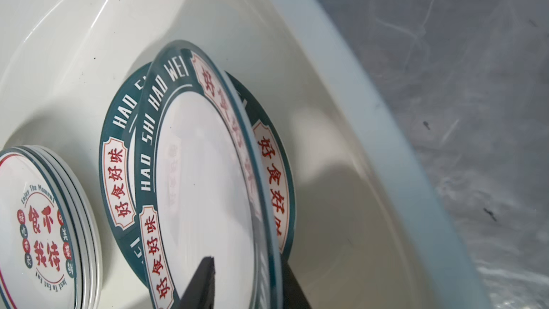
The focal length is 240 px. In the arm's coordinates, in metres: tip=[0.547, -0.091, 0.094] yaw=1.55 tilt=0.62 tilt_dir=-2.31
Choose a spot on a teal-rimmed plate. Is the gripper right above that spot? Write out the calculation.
Teal-rimmed plate: at (119, 131)
Where the gripper would land: (279, 220)
Offset right in the picture ≈ -0.145 m
Offset up in the picture ≈ 0.042 m
Picture right, in the arm's axes = (cos(yaw), sin(yaw)) = (cos(1.55), sin(1.55)) = (0.021, 1.000)
Picture up, in the arm's axes = (-sin(yaw), cos(yaw)) = (-1.000, 0.021)
Move = offset right × picture right + offset up × picture up = -0.145 × (0.021, 1.000) + 0.042 × (-1.000, 0.021) = (-0.045, -0.144) m
Target = tip + move = (0.547, -0.091) + (-0.045, -0.144) = (0.502, -0.235) m
Length of the move = √((-0.045)² + (-0.144)²) = 0.151 m
Lined up (within 0.02 m)? 0.151 ≥ 0.02, so no
